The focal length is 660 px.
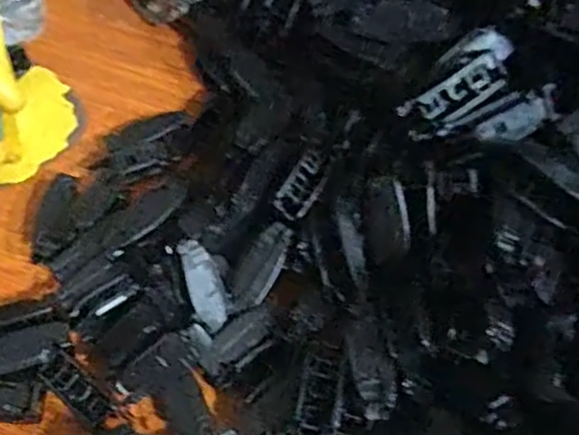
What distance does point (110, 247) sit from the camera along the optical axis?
0.313 m

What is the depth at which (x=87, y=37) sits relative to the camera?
42.0cm

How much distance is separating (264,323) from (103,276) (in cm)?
8.1

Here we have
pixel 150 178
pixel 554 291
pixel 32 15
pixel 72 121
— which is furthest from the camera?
pixel 32 15

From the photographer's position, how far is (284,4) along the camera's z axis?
0.354 metres

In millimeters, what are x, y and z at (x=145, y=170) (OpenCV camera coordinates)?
(-77, -25, 349)

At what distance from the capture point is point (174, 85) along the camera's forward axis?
1.331 ft

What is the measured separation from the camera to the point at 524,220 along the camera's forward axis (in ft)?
0.923

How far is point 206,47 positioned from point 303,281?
0.171 m

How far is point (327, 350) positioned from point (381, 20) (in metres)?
0.163

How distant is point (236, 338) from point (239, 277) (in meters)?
0.029

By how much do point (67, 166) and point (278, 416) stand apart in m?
0.187

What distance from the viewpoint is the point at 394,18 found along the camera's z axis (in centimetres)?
33.7

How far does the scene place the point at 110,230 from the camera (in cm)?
32.1

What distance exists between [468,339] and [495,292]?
0.071 feet

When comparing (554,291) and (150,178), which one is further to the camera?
(150,178)

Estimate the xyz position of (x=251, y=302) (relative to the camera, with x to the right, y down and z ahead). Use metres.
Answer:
(-0.018, 0.039, 0.302)

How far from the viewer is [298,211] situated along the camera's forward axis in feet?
1.016

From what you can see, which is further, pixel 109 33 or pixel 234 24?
pixel 109 33

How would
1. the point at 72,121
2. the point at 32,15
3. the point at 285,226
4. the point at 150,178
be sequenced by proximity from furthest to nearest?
the point at 32,15
the point at 72,121
the point at 150,178
the point at 285,226

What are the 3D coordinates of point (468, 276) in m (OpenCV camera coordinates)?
(0.073, 0.025, 0.284)

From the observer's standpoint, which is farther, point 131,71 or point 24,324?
point 131,71

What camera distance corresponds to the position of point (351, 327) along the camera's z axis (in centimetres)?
29.0
